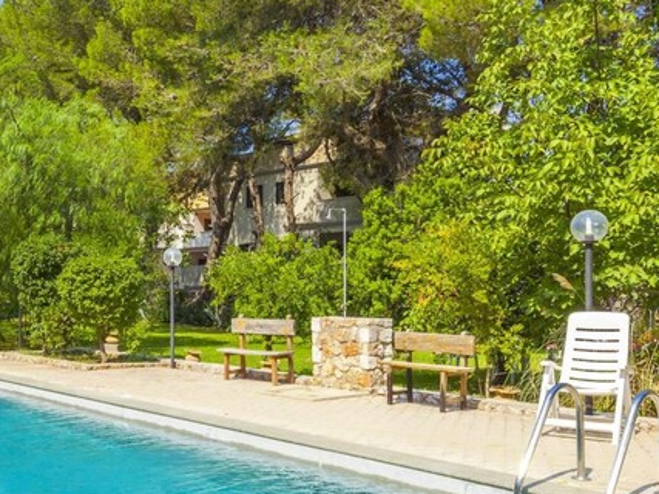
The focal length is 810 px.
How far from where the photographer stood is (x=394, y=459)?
25.3ft

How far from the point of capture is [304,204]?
35920 millimetres

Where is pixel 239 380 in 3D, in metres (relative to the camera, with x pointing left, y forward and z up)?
(1.61, 14.14, -2.32)

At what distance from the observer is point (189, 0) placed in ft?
73.4

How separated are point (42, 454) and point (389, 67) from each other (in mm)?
13195

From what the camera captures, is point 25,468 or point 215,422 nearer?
point 25,468

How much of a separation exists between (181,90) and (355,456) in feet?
53.6

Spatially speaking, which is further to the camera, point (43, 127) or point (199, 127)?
point (199, 127)

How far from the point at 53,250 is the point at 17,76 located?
9.42m

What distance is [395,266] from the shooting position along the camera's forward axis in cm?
1331

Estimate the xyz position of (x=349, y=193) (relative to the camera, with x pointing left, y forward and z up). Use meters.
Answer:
(-0.40, 32.31, 1.94)

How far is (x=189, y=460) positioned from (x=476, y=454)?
2.79 m

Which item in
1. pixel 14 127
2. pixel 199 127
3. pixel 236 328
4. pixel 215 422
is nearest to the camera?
pixel 215 422

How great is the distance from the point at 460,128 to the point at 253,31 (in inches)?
411

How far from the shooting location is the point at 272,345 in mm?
16665

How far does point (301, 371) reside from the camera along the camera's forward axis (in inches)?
674

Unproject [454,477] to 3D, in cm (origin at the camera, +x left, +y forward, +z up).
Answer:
(-95, 726, -194)

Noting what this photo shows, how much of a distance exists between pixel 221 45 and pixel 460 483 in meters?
16.7

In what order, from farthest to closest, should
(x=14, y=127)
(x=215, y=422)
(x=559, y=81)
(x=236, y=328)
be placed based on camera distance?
(x=14, y=127)
(x=236, y=328)
(x=559, y=81)
(x=215, y=422)

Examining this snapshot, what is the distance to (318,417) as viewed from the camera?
10.3 m

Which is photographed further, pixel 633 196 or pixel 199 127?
pixel 199 127

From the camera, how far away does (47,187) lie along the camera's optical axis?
1808cm

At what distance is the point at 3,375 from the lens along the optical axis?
13746 millimetres
